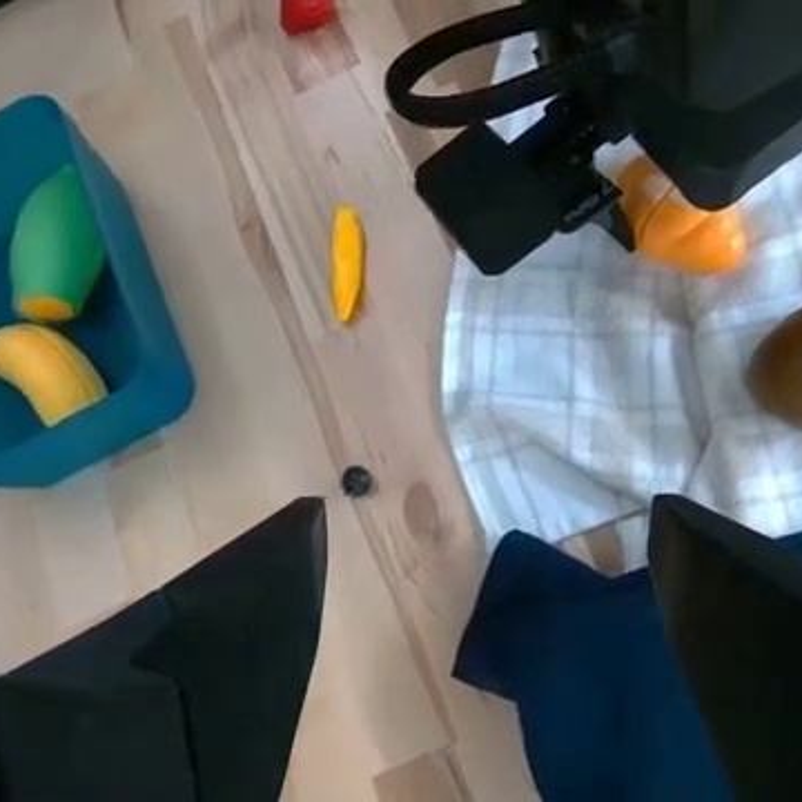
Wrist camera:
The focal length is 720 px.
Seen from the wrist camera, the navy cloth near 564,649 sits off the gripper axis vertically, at 13.3 cm down.
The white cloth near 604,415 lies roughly 24.0 cm from the fingertips.
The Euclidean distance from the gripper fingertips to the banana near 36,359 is 34.1 cm.
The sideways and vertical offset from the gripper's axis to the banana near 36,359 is 21.5 cm left and 5.5 cm down.
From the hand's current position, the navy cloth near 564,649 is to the right.
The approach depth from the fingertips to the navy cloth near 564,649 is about 13.2 cm.
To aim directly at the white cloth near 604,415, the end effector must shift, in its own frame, down.
